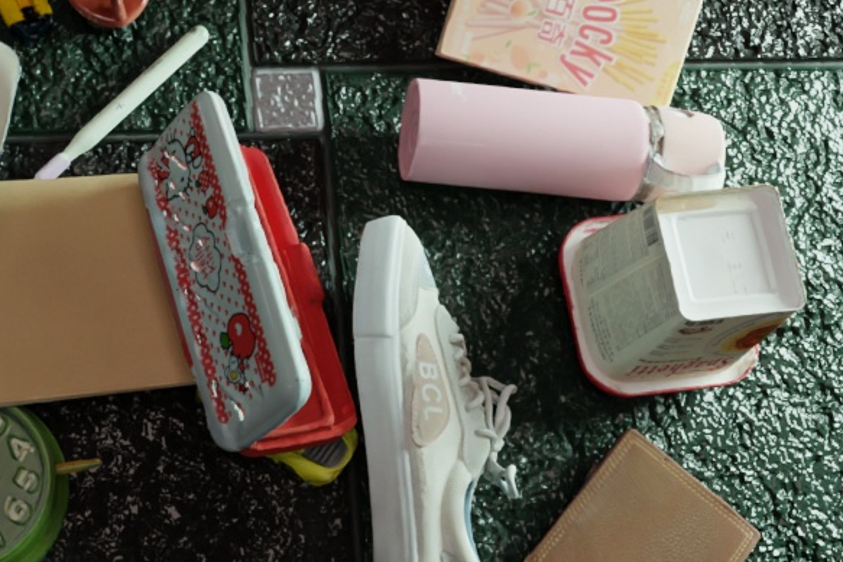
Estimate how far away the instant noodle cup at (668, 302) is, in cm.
79.3
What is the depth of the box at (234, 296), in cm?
75.1
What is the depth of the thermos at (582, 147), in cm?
83.6
